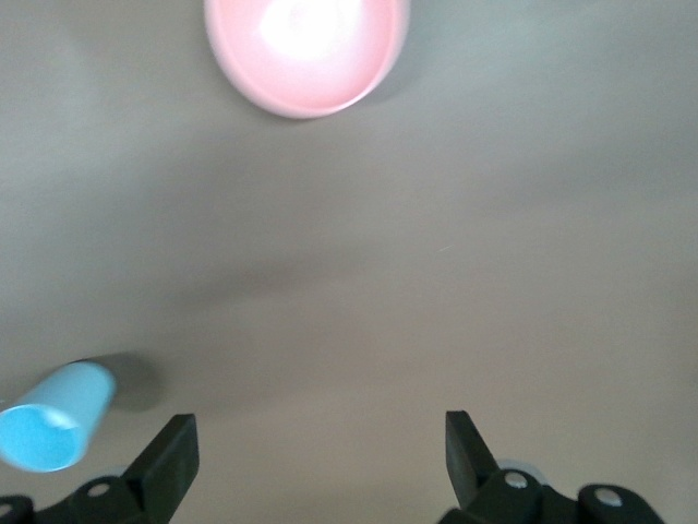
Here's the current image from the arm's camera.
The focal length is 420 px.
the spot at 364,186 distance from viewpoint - 15.3 in.
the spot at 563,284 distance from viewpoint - 17.2 in.
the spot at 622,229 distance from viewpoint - 16.4 in.
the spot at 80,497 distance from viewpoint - 3.9 in.
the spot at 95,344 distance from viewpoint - 17.2 in.
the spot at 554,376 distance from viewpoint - 18.9 in.
